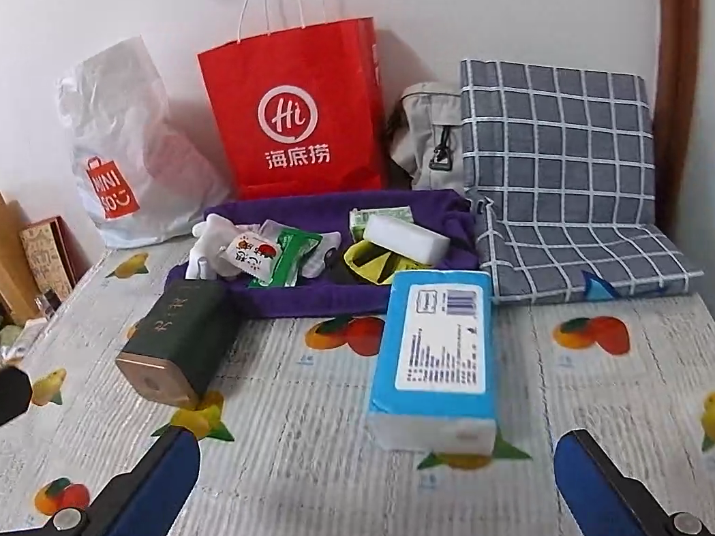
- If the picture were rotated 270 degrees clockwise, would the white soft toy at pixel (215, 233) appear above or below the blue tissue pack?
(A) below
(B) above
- A
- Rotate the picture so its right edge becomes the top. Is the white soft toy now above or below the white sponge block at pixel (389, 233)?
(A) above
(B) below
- B
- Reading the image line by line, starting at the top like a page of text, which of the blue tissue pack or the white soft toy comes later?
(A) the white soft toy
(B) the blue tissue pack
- B
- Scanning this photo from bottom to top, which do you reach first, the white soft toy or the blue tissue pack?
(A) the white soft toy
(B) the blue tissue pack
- B
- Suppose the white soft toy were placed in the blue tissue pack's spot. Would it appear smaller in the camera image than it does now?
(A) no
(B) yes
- A
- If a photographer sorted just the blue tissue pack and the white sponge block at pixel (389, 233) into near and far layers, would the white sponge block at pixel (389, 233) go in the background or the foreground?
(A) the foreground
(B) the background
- B
